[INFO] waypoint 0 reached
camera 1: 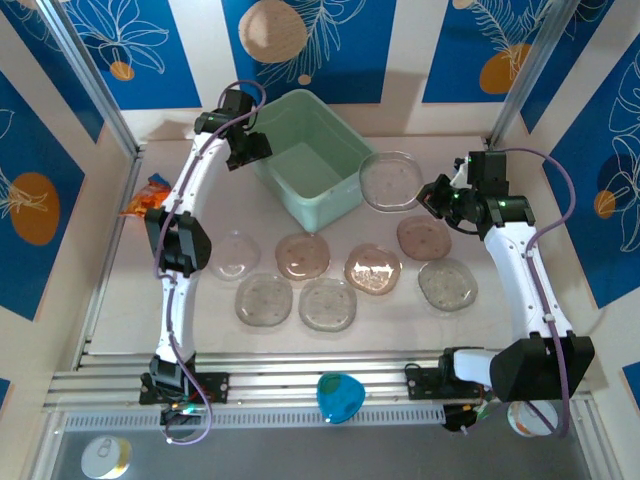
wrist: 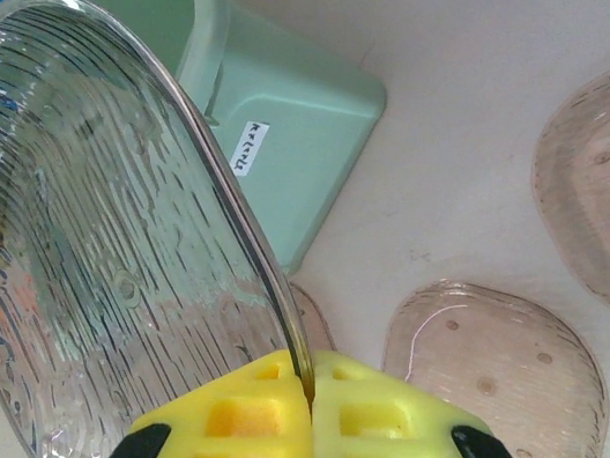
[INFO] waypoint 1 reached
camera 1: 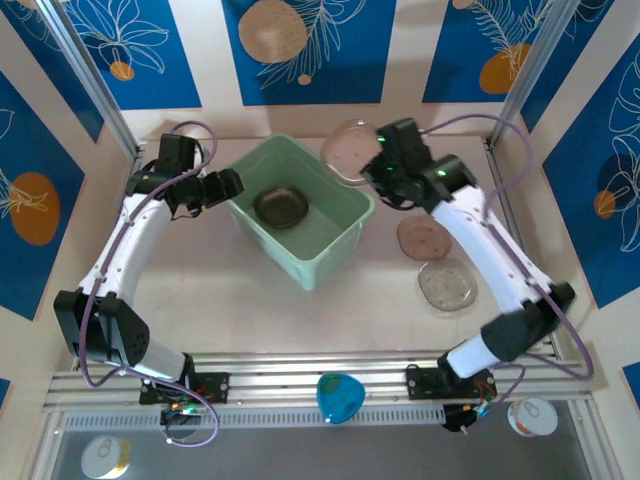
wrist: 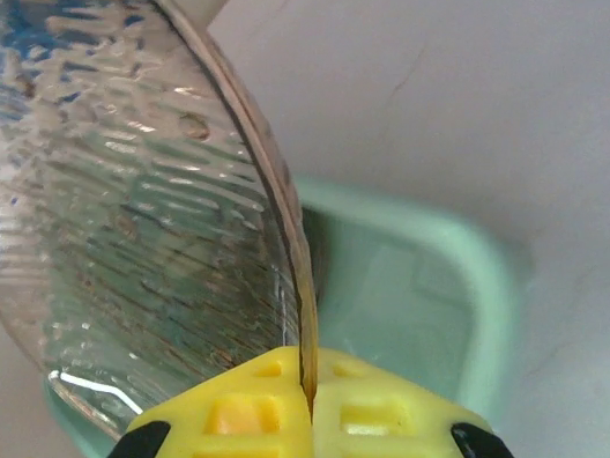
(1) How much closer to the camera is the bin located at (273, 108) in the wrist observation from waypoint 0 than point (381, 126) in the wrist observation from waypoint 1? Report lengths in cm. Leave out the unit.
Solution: 12.8
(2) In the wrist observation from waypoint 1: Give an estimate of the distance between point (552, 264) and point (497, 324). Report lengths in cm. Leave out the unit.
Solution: 6.2
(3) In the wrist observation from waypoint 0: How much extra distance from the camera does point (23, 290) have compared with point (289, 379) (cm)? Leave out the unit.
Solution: 7.4
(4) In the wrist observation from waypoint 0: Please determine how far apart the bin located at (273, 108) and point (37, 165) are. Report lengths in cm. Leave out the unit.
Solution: 16.3
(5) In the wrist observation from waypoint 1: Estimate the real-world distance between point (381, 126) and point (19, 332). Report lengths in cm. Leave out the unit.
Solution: 32.3
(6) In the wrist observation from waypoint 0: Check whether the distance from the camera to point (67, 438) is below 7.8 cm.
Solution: no
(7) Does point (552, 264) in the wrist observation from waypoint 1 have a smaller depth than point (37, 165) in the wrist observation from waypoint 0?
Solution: no
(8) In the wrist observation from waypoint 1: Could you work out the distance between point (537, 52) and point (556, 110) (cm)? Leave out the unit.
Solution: 4.6
